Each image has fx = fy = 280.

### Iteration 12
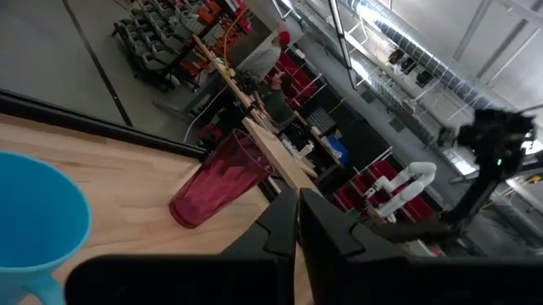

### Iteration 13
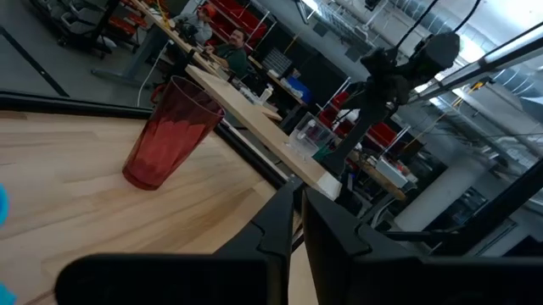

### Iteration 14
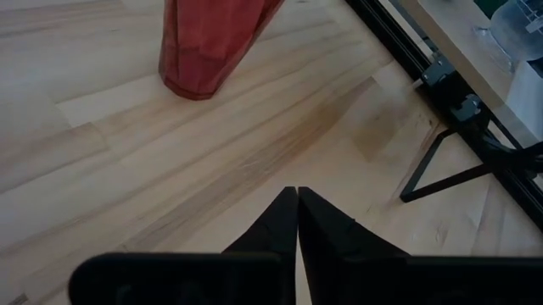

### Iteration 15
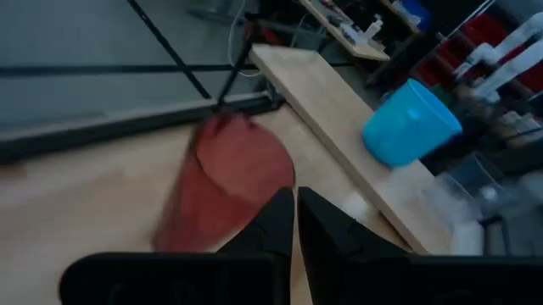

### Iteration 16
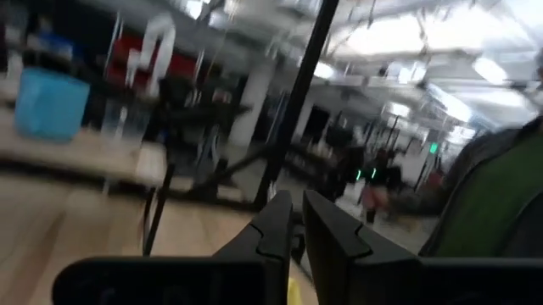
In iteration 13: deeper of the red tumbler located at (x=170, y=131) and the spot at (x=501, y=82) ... The spot at (x=501, y=82)
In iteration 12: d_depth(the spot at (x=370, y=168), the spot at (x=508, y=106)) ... 1172 mm
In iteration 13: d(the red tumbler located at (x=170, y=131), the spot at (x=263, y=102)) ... 2307 mm
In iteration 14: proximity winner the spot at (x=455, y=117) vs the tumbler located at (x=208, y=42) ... The tumbler located at (x=208, y=42)
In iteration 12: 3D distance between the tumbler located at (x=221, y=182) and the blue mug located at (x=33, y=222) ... 228 mm
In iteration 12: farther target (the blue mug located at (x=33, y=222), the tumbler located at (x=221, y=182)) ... The tumbler
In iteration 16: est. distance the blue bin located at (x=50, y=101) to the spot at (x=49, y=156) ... 87 mm
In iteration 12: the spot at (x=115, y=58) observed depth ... 3131 mm
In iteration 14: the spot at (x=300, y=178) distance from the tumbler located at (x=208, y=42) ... 158 mm
